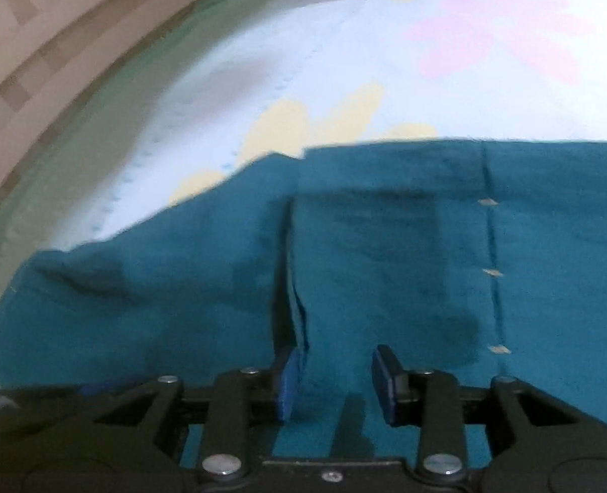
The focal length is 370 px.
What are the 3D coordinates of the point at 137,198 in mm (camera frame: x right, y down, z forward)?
(-171, -52, 362)

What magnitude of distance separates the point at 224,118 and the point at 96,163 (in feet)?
0.812

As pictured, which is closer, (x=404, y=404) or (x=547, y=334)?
(x=404, y=404)

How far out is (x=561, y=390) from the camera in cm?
11.0

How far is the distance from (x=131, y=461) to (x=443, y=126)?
0.268 m

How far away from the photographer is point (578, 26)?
0.918 ft

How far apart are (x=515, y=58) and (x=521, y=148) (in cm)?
18.2

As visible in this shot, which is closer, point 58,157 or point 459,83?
point 459,83

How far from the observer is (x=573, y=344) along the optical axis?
0.117 m

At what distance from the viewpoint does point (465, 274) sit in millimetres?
147

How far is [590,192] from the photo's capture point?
0.467 ft

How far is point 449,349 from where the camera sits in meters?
0.134

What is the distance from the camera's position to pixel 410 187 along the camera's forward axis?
174 mm

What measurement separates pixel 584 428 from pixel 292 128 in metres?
0.307

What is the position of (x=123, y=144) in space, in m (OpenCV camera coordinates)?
(-0.255, -0.146, 0.479)

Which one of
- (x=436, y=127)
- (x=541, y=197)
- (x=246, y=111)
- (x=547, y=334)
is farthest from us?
(x=246, y=111)

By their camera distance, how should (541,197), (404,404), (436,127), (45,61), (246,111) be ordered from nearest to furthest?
1. (404,404)
2. (541,197)
3. (436,127)
4. (246,111)
5. (45,61)

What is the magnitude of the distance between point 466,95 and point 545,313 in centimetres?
20.5

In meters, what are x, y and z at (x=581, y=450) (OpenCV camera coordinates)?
(0.049, 0.036, 0.046)

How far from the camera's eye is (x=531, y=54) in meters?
0.271

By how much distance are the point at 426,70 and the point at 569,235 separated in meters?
0.225

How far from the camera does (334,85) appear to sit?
339 millimetres
